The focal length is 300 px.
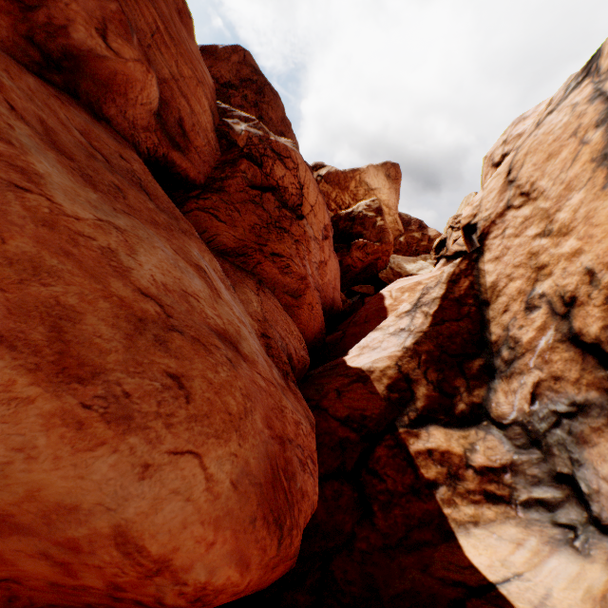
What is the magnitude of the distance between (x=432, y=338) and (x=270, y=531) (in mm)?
9221

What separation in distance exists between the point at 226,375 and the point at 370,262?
126ft

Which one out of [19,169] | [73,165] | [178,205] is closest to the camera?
[19,169]

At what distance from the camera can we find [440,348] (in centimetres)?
1169

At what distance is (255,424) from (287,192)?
18.6m

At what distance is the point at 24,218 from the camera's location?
452 centimetres

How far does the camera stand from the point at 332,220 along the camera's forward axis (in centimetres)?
4362

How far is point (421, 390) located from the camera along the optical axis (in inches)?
435

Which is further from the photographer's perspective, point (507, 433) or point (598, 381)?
point (507, 433)

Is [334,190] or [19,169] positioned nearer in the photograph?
[19,169]

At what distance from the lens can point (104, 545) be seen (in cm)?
380

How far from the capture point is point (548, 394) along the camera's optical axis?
29.0 ft

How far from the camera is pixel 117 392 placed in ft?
13.6

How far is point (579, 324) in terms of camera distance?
8.27 metres

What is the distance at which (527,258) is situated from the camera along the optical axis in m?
10.5

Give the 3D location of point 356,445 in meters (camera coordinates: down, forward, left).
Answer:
(4.58, 9.88, -1.71)

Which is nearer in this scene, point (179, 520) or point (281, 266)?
point (179, 520)

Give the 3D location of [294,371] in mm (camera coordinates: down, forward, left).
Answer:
(2580, 11547, 379)

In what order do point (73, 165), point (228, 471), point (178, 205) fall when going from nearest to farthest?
point (228, 471) → point (73, 165) → point (178, 205)

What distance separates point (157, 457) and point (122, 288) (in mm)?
2797

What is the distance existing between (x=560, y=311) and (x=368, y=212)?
1383 inches

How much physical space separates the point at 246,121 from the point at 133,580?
24.7 metres

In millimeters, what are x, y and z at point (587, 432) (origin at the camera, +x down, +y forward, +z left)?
(3267, 7715, -7197)
